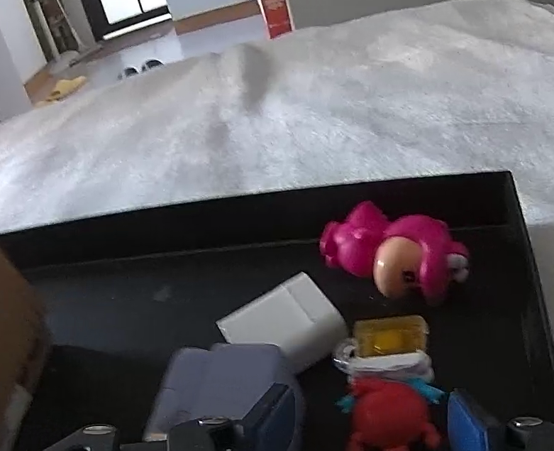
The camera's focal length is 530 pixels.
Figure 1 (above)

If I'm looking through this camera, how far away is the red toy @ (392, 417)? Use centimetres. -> 16.6 cm
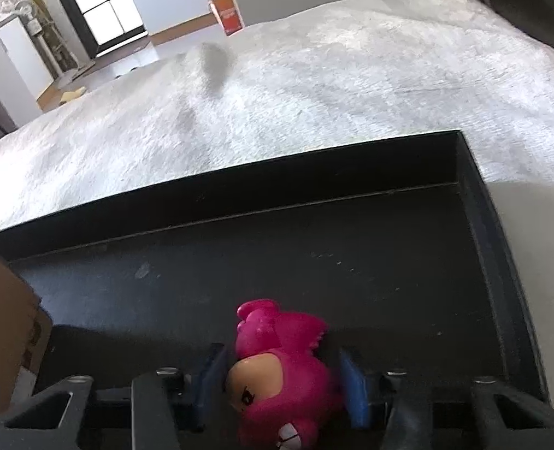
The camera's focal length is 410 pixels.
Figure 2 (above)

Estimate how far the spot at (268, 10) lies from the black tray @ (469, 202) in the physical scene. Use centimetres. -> 141.6 cm
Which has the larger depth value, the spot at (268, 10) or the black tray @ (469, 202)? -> the spot at (268, 10)
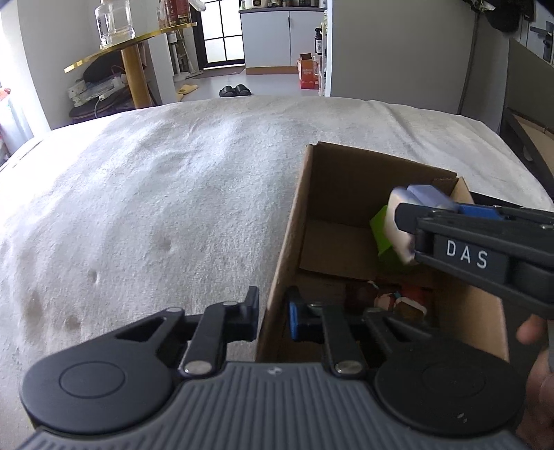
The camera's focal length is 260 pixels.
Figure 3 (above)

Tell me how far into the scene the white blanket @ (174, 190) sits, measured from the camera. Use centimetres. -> 35.1 cm
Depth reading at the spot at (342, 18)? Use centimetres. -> 102.1 cm
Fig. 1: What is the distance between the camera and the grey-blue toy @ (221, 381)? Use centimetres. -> 17.7 cm
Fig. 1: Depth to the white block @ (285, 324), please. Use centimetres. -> 21.8 cm
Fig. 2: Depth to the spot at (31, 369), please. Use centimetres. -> 19.4 cm
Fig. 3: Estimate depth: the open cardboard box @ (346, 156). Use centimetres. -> 21.5 cm
